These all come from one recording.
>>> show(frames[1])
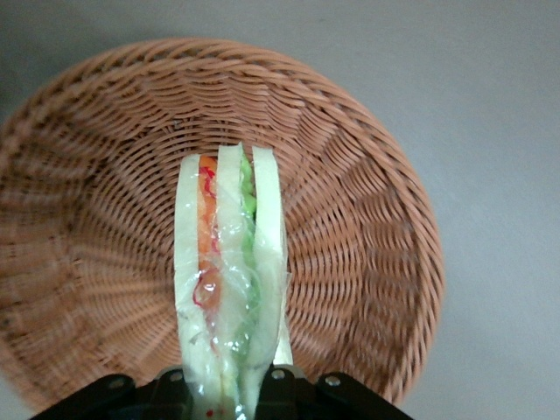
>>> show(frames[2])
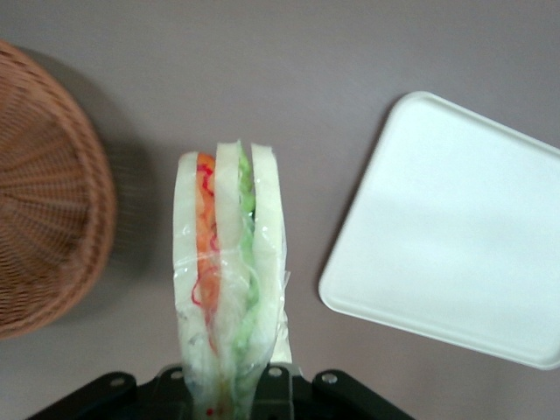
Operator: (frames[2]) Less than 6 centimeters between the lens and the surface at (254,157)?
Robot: No
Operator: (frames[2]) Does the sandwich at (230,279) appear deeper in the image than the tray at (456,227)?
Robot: No
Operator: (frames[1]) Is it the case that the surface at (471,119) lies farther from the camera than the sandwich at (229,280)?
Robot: Yes
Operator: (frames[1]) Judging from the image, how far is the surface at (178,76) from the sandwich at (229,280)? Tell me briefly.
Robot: I'd say 13.3 centimeters.
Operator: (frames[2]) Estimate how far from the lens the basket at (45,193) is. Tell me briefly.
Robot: The depth is 33.7 centimeters.
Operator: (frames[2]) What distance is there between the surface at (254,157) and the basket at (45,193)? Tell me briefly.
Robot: It's about 30.4 centimeters.
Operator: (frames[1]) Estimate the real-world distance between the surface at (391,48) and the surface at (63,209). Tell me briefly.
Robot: Close to 25.1 centimeters.
